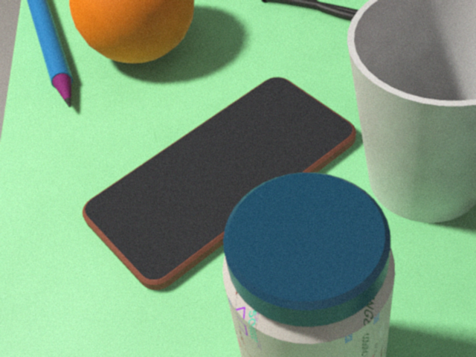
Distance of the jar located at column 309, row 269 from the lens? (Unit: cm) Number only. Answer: 22.8
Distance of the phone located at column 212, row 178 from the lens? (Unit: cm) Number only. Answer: 38.9
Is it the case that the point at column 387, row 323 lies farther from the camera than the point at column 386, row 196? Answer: no
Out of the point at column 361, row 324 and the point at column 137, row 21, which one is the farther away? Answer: point at column 137, row 21
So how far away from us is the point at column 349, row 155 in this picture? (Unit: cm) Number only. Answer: 40.0
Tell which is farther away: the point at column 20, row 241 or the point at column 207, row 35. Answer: point at column 207, row 35
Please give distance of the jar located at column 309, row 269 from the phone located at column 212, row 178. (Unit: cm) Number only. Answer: 16.9
